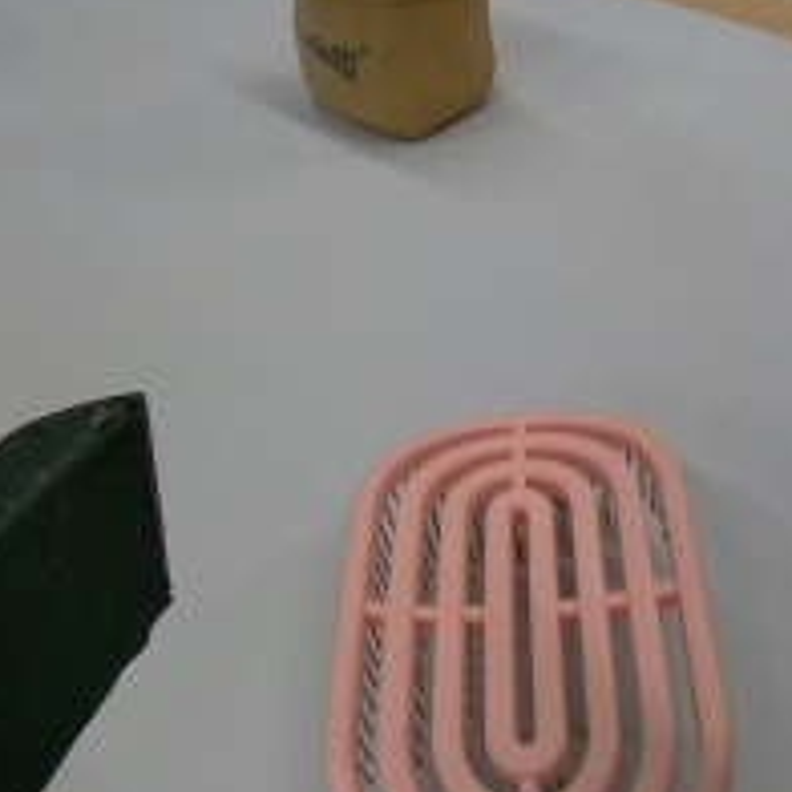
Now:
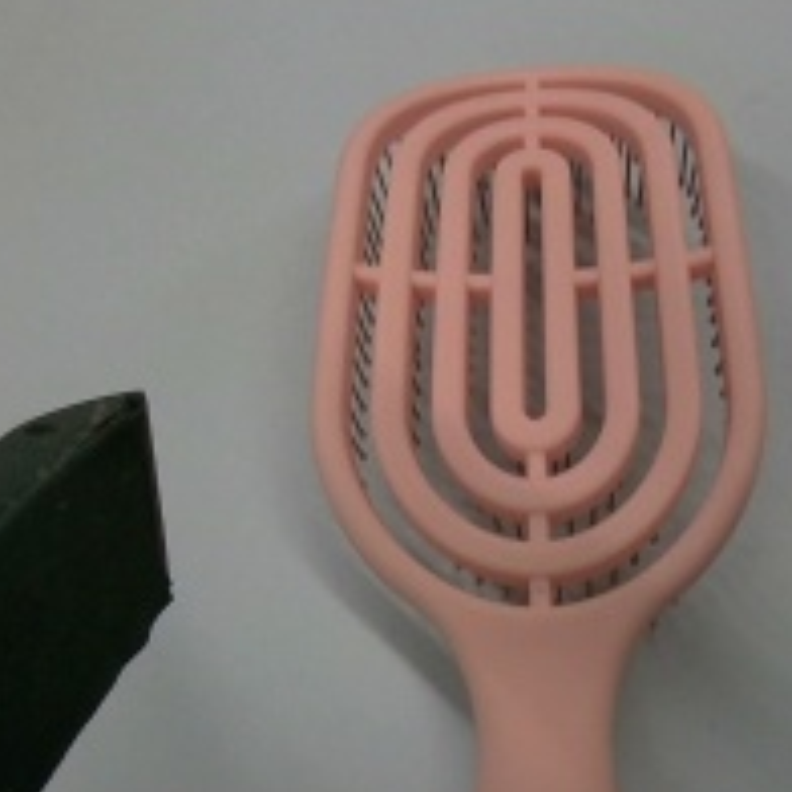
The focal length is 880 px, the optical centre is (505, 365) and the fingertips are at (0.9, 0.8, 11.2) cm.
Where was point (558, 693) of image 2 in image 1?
out of view
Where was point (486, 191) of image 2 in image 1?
[480, 528]
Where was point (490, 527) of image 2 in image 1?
out of view
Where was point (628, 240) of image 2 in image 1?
[603, 569]
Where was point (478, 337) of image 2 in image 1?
[474, 665]
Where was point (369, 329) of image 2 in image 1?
[377, 657]
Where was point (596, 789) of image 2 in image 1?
out of view
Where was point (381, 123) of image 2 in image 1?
[391, 466]
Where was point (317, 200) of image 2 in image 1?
[333, 527]
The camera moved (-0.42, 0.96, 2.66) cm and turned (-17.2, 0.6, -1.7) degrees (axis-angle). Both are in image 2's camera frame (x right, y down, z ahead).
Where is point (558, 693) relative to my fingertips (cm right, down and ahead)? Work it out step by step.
Match in image 1: out of view, so can't triangulate
Depth ≈ 12.4 cm
Right of the camera = (x - centre x) × depth / focal length = (558 - 505) × 12.4 / 880 = 0.7 cm
Down from the camera = (y - centre y) × depth / focal length = (693 - 365) × 12.4 / 880 = 4.6 cm
Offset = (right, down, depth) - fingertips = (0.7, 4.6, 12.4) - (0.9, 0.8, 11.2) = (-0.2, 3.8, 1.2) cm
Between the fingers? no
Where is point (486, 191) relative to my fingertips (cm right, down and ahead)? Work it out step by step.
Match in image 1: (480, 528)
Lens distortion: small
Corrected for the turn = (480, 528) rotated by (17.2, -0.6, 1.7) degrees = (470, 261)
Parallax in y = 261 - 191 = 70 px
Pixels from centre = 261 - 365 = -104 px
Depth = (focal length × move down - pixels from centre × move ahead) / parallax = (880 × 0.96 - (-104) × 2.66) / 70 = (844.8 - (-276.64)) / 70 = 1121.44 / 70 = 16.0 cm
Right of the camera = (x - centre x) × depth / focal length = (486 - 505) × 16.0 / 880 = -0.3 cm
Down from the camera = (y - centre y) × depth / focal length = (191 - 365) × 16.0 / 880 = -3.2 cm
Offset = (right, down, depth) - fingertips = (-0.3, -3.2, 16.0) - (0.9, 0.8, 11.2) = (-1.2, -4.0, 4.8) cm
Between the fingers? no
